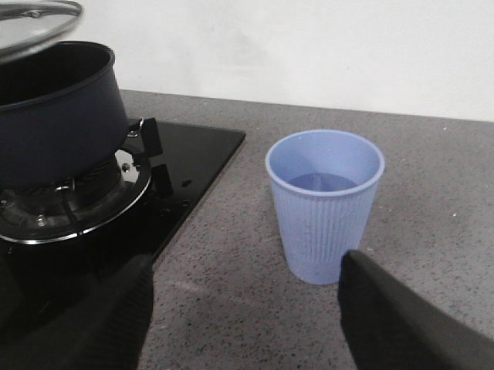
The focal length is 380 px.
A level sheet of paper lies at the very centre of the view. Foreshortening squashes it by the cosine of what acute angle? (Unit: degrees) approximately 52°
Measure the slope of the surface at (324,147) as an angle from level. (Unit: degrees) approximately 77°
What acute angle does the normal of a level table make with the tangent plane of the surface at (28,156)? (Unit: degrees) approximately 7°
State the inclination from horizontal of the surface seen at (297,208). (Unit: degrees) approximately 84°
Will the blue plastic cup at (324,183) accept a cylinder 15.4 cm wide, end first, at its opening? no
